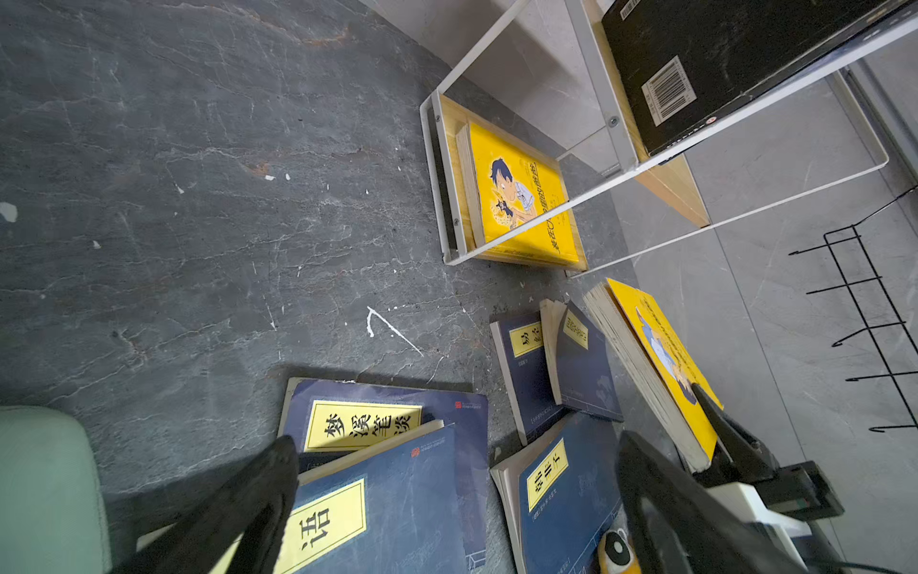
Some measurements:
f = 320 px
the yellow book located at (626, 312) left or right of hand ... Right.
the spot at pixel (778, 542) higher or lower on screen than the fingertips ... Lower.
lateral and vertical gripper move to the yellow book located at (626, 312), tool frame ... 145 mm right, 62 mm down.
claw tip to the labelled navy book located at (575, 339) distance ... 402 mm.
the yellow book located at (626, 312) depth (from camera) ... 271 mm.
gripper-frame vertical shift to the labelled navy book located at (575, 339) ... 197 mm down.
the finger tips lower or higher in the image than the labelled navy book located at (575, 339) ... Lower.
